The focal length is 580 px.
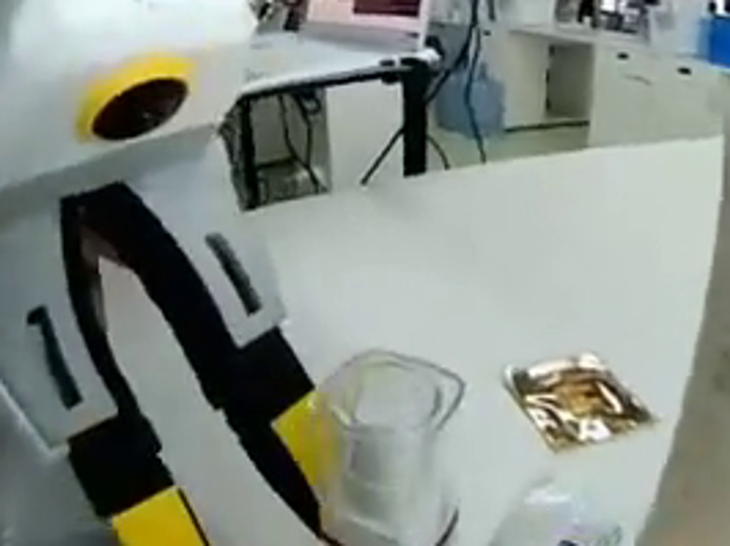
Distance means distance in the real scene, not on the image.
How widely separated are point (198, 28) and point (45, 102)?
34 millimetres

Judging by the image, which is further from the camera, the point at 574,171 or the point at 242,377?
the point at 574,171

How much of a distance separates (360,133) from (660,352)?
1874 mm

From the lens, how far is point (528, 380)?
304 mm

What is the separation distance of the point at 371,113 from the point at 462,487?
76.99 inches

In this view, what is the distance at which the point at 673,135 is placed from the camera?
2.430 meters

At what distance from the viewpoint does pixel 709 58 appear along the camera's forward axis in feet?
7.592

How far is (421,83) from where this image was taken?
2.472 feet

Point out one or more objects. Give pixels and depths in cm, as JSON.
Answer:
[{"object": "small bottle", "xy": [385, 492], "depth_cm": 11.2}]

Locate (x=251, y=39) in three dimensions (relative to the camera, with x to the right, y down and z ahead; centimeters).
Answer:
(-2.6, -5.3, 12.1)

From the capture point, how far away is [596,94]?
2852mm

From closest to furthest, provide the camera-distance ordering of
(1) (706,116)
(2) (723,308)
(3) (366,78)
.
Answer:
(2) (723,308) → (3) (366,78) → (1) (706,116)

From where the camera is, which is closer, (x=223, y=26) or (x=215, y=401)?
(x=223, y=26)

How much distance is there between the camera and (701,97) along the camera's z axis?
2.234 metres

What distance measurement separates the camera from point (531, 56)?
3.516 meters

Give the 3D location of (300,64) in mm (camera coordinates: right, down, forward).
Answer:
(-71, -222, 585)

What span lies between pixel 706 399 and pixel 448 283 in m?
0.317

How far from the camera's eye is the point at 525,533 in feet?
0.690
